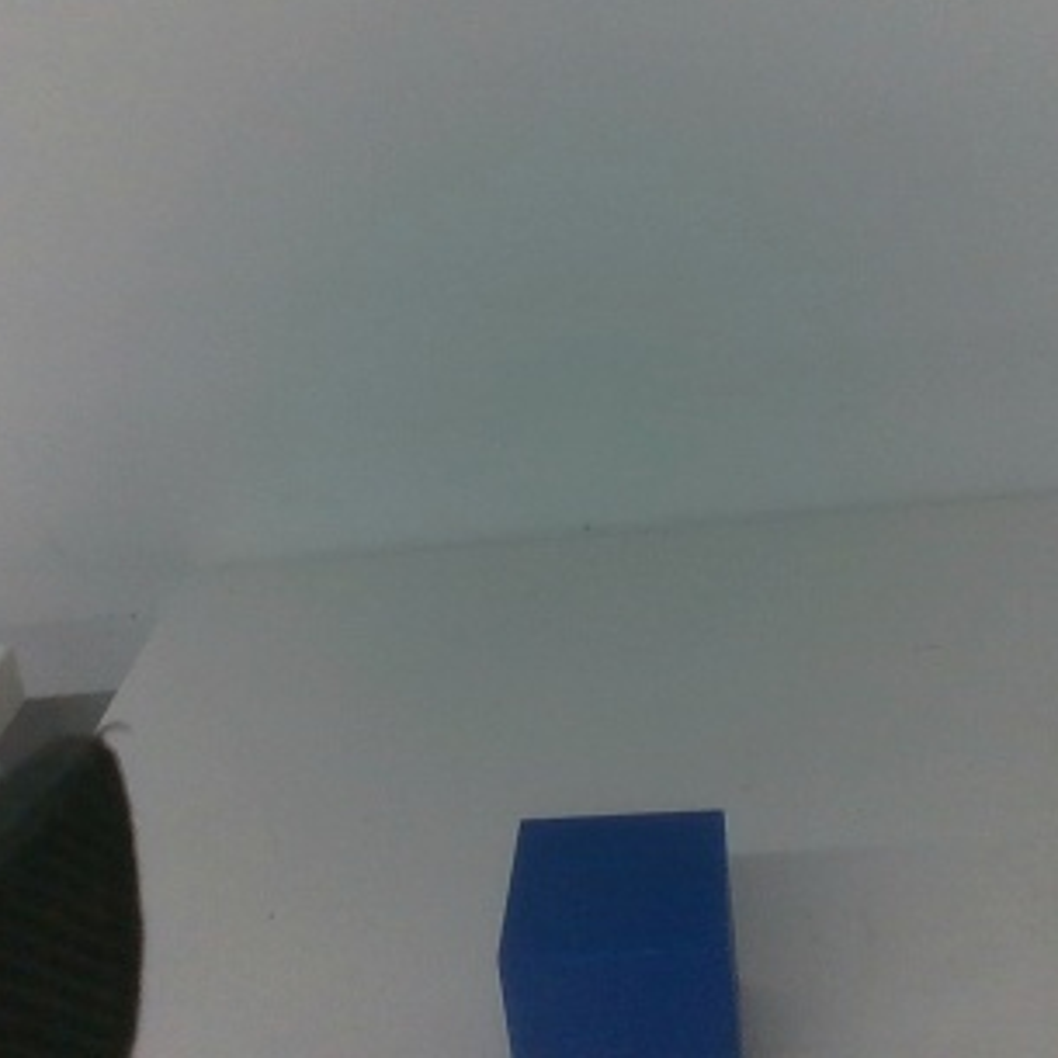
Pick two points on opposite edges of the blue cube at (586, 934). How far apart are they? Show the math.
Real span: about 4.9 cm
Edge pixels: (504, 934), (730, 934)
Span in pixels = 730 - 504 = 226 px
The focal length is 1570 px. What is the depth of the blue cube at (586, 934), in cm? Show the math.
Distance from the camera = focal length * real span / span in pixels = 1570 * 4.9 / 226 = 34.0 cm
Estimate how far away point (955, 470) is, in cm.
63.6
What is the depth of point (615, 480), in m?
0.64
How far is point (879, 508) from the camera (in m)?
0.64
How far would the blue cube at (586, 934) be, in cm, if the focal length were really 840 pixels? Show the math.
Distance from the camera = focal length * real span / span in pixels = 840 * 4.9 / 226 = 18.2 cm
